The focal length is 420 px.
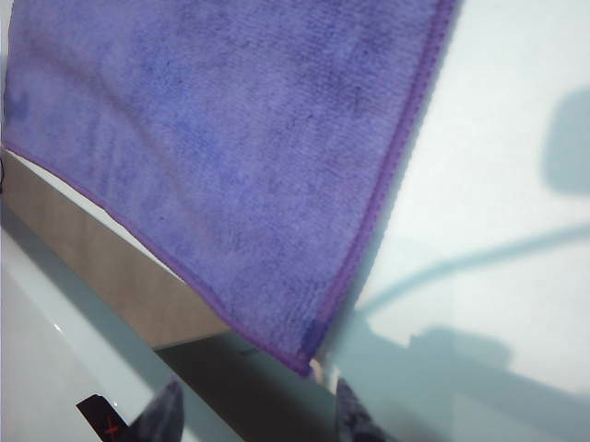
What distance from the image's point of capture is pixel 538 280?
10.1cm

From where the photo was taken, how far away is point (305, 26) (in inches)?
5.42

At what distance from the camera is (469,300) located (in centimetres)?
11.2

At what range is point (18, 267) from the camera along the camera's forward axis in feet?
1.045

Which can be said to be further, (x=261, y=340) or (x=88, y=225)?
(x=88, y=225)

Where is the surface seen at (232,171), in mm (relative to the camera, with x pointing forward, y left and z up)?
(162, 26, 19)

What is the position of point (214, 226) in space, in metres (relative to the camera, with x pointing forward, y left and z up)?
(0.170, 0.035, -0.003)

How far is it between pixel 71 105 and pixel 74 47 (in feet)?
0.103

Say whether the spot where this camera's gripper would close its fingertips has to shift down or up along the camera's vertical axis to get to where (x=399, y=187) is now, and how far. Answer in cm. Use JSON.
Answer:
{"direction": "up", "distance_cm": 4.7}

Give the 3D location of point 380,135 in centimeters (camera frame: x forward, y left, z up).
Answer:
(12.4, -2.4, 2.5)

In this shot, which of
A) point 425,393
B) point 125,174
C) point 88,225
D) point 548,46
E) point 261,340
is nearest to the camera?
point 548,46

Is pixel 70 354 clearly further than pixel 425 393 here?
Yes

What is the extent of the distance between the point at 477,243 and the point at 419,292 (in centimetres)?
2.1

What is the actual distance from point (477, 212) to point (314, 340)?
0.066 metres

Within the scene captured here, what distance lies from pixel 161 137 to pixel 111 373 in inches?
5.92

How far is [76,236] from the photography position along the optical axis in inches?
10.25

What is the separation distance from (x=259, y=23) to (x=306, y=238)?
0.078m

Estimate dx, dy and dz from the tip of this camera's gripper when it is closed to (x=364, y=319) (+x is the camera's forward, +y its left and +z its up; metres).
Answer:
(0.035, -0.029, 0.006)

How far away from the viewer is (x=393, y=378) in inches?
4.95

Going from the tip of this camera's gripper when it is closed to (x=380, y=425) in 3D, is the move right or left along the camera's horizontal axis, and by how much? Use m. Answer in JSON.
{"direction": "right", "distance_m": 0.024}

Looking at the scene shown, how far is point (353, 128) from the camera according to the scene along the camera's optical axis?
5.09 inches

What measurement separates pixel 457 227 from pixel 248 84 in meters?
0.091

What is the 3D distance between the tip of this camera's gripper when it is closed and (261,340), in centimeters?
5.6

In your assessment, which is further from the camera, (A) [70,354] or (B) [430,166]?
(A) [70,354]

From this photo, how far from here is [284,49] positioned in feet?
0.470

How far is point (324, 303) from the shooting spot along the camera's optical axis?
13.8 centimetres

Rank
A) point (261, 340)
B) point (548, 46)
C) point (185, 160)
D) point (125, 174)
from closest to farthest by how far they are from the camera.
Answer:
point (548, 46), point (261, 340), point (185, 160), point (125, 174)
